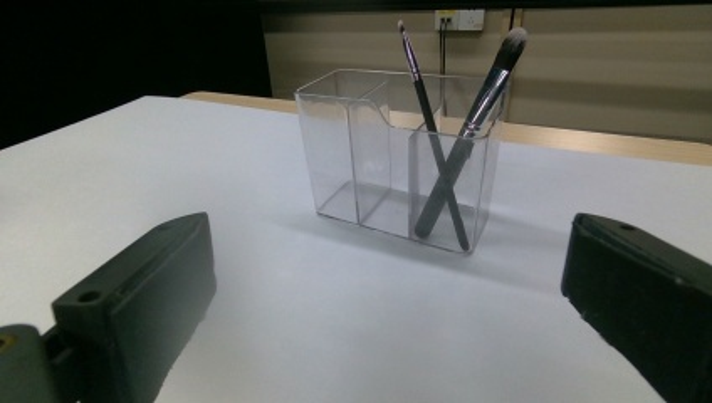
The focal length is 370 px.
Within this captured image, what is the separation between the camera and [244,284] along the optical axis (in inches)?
9.42

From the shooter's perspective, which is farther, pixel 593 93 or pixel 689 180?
pixel 593 93

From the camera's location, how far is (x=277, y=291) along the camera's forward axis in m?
0.23

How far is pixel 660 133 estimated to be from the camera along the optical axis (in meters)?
1.27

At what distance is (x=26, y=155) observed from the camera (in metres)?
0.44

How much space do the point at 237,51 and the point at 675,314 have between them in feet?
4.84

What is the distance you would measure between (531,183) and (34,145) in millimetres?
593

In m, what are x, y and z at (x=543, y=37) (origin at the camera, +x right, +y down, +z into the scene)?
(0.650, -0.565, 1.245)

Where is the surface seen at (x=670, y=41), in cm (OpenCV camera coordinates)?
(97.7, -49.6, 111.8)

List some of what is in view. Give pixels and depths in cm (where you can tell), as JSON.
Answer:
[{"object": "thick brush", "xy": [469, 133]}, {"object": "thin brush", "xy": [430, 126], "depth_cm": 22.7}]

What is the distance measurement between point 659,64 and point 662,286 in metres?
1.50

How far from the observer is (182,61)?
123.6 cm

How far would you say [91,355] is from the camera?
0.06m

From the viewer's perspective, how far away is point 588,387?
0.17m

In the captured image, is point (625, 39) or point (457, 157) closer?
point (457, 157)

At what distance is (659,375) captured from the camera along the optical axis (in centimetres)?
6.8

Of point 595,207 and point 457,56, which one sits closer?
point 595,207

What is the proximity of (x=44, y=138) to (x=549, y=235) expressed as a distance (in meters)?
0.61
